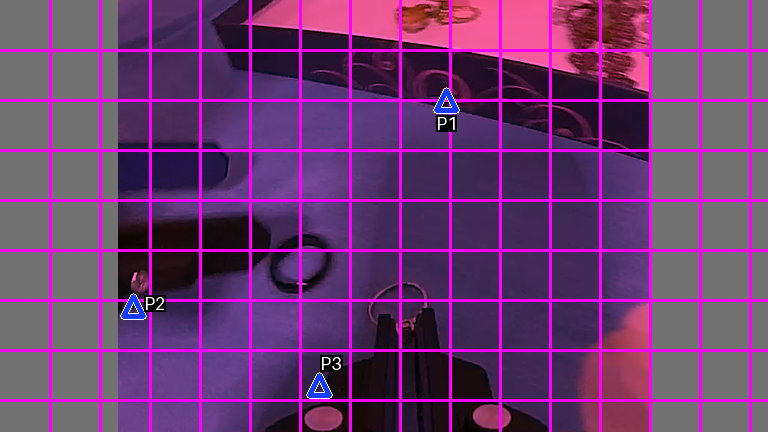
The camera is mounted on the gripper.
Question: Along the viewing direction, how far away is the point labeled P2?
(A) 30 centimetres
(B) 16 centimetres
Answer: B

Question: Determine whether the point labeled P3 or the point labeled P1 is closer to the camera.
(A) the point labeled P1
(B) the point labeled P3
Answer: B

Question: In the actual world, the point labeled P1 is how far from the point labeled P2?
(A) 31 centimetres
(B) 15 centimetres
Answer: B

